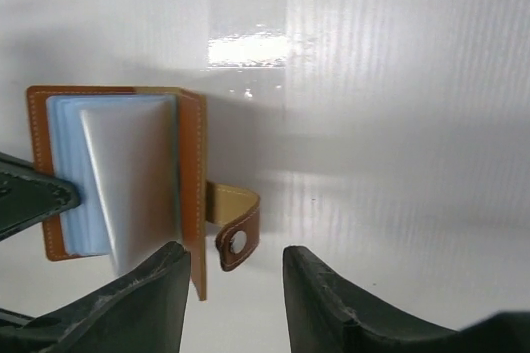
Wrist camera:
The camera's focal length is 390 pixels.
### distance gripper fingertips→the snap strap seen at (x=235, y=231)?
The separation between the fingertips and the snap strap seen at (x=235, y=231) measures 5.0cm.

